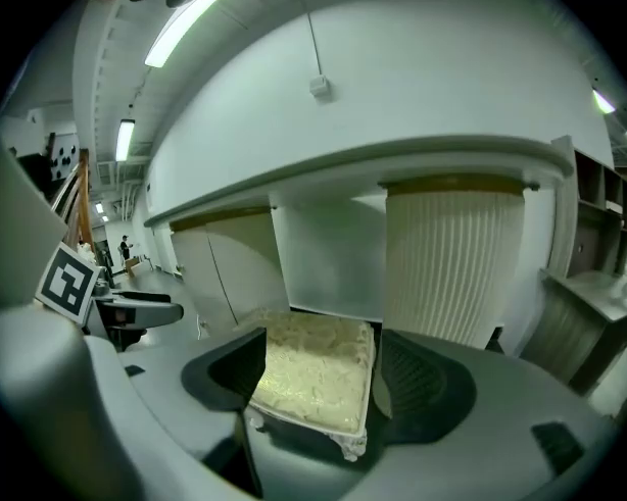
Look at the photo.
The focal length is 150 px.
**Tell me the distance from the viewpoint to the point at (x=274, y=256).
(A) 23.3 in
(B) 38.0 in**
(A) 23.3 in

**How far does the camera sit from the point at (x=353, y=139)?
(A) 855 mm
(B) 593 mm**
(B) 593 mm

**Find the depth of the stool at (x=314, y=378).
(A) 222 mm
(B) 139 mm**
(A) 222 mm

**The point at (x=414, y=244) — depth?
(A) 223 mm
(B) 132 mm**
(A) 223 mm

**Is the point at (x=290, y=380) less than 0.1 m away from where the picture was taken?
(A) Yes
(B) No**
(B) No

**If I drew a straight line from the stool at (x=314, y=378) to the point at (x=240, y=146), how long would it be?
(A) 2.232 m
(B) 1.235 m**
(B) 1.235 m

